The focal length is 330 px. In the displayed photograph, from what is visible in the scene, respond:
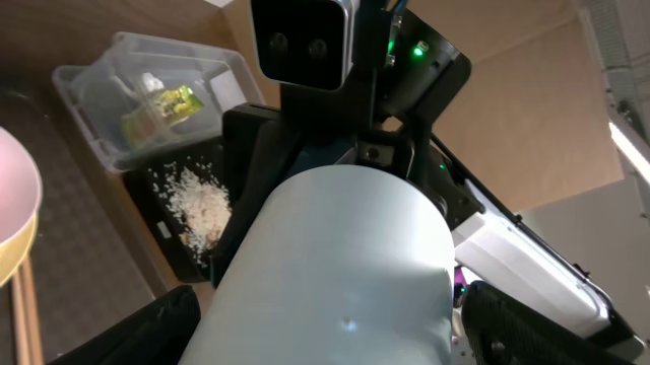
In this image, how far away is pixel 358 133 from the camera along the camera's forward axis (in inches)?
6.64

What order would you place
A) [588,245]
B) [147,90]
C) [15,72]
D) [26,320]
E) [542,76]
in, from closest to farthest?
[26,320] < [15,72] < [147,90] < [542,76] < [588,245]

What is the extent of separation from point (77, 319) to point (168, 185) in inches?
8.40

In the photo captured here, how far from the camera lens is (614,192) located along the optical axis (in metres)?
2.48

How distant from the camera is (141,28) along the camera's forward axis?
552mm

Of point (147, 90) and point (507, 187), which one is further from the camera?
point (507, 187)

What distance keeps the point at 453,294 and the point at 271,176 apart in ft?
0.25

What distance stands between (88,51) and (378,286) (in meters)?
0.53

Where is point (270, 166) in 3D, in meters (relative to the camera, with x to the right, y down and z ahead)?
(-0.023, -0.007, 0.134)

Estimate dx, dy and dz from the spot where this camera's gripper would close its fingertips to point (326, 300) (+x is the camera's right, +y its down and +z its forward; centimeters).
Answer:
(0.1, -1.0, -2.9)

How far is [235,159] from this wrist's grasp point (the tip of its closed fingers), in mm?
104

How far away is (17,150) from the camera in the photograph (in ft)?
0.90

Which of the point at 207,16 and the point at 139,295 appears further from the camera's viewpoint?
the point at 207,16

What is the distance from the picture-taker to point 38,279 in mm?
297

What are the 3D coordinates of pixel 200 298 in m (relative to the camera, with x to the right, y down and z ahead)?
(-0.180, 0.164, 0.465)

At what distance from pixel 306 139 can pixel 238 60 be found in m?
0.55

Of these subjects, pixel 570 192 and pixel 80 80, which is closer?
pixel 80 80

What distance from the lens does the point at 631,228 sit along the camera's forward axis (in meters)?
2.51

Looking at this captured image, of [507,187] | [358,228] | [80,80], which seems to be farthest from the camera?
[507,187]

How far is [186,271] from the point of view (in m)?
0.43

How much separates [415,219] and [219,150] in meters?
0.60

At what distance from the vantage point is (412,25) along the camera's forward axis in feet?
0.66

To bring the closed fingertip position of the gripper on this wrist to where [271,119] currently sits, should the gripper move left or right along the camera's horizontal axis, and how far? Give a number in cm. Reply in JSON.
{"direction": "left", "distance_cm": 2.6}

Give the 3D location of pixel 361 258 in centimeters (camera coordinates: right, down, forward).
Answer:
(0.8, 1.7, 7.4)

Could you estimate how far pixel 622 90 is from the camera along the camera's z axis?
86.97 inches

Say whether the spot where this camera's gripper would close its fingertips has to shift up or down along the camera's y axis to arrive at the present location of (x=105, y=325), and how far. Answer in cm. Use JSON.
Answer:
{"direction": "down", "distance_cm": 11.4}

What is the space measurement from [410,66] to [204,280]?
15.31 inches
